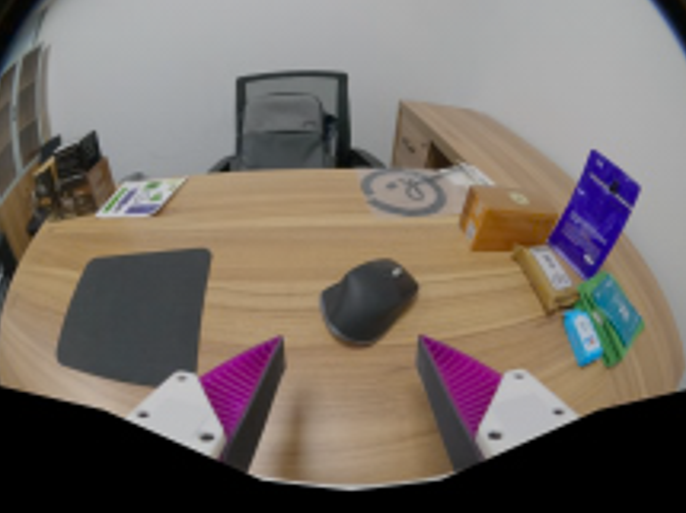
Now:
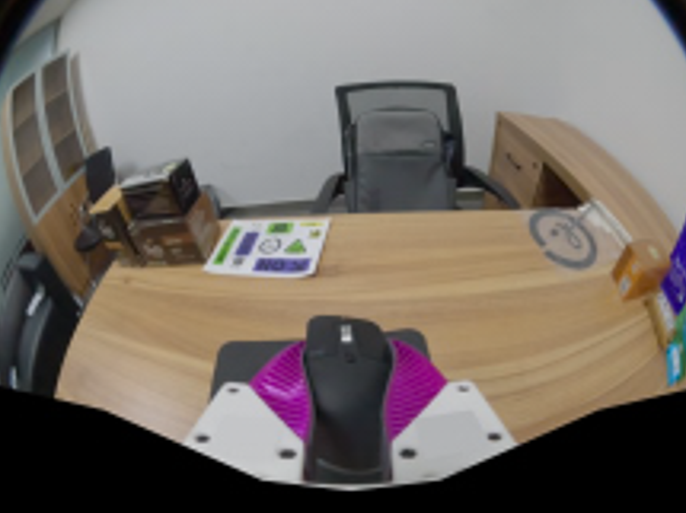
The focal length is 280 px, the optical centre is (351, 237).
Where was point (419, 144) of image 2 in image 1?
[299, 125]
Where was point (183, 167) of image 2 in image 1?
[90, 136]
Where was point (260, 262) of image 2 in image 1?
[130, 208]
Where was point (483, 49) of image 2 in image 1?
[399, 44]
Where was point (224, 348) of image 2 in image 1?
[89, 263]
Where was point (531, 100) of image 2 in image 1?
[448, 94]
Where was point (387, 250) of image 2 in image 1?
[217, 196]
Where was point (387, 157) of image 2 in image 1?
[268, 137]
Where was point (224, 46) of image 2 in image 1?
[164, 43]
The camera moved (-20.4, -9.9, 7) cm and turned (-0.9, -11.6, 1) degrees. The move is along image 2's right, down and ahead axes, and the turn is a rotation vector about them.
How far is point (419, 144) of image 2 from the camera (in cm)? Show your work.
Same point in image 1: (299, 125)
Lens distortion: too large to triangulate
Depth by eye ≈ 79.6 cm
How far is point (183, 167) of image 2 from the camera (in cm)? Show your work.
Same point in image 1: (90, 136)
Lens distortion: too large to triangulate
Depth by eye ≈ 37.1 cm
